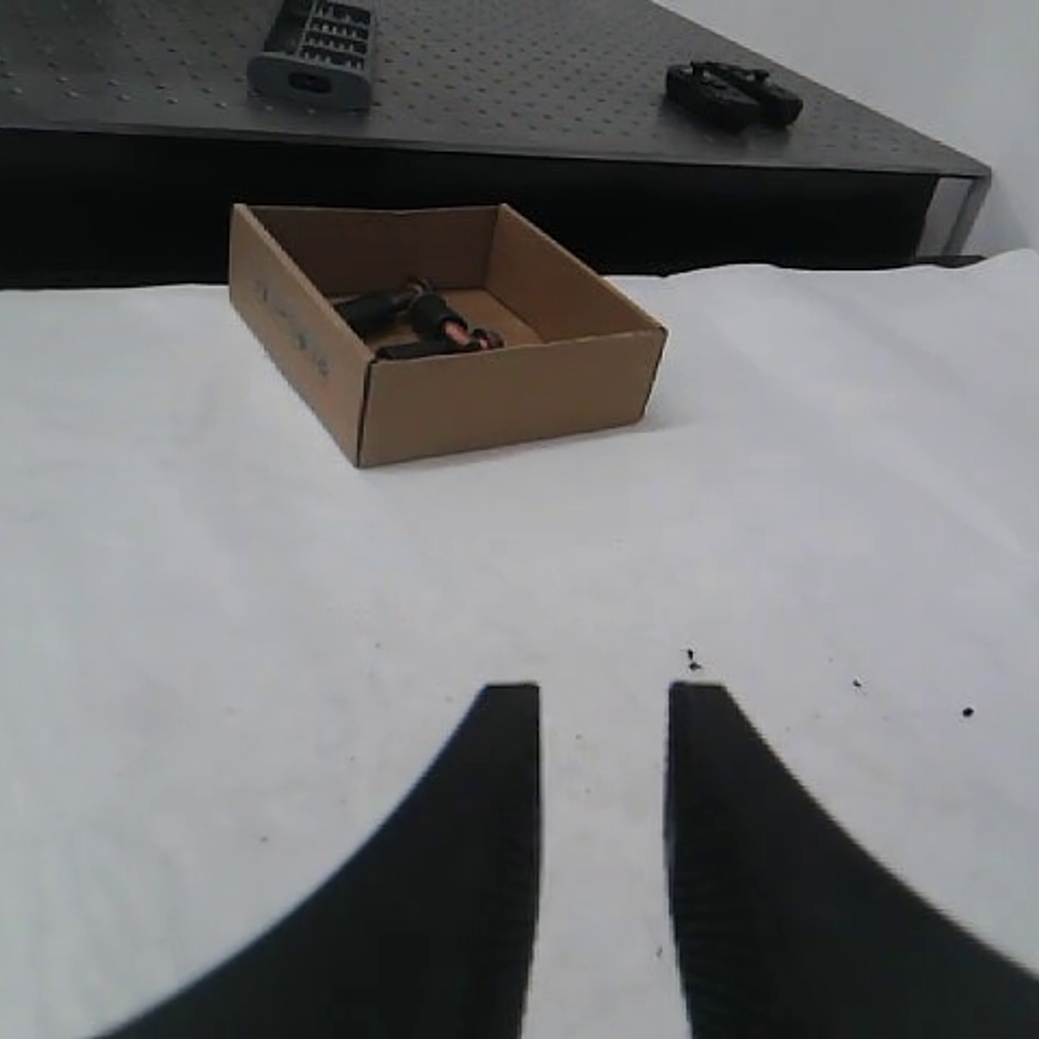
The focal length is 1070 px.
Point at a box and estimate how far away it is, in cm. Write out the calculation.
Pixel: (509, 390)
Edge pixels: (253, 335), (667, 338)
Apparent size = sqrt((667 - 253)**2 + (338 - 335)**2) = 414 px
Actual size ~ 18.7 cm
Distance = focal length * actual size / apparent size = 1070 * 18.7 / 414 = 48.3 cm
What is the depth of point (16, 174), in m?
0.508
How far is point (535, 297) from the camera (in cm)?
55.7
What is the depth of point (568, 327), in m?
0.538
